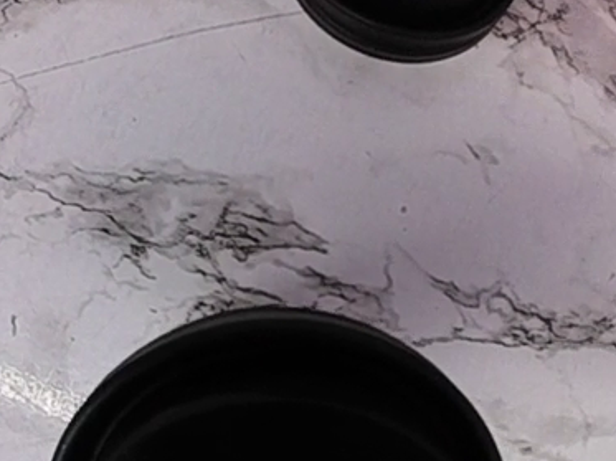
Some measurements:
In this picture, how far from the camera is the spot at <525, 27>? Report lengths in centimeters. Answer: Depth: 20.5 centimeters.
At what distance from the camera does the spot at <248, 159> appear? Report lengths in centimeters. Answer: Approximately 19.9 centimeters.
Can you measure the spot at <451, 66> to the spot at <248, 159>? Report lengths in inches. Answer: Just about 3.3 inches.
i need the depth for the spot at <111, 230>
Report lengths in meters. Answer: Roughly 0.197 meters.
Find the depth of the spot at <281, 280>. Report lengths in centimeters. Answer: It's about 20.1 centimeters away.
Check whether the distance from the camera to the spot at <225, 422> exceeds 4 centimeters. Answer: Yep.
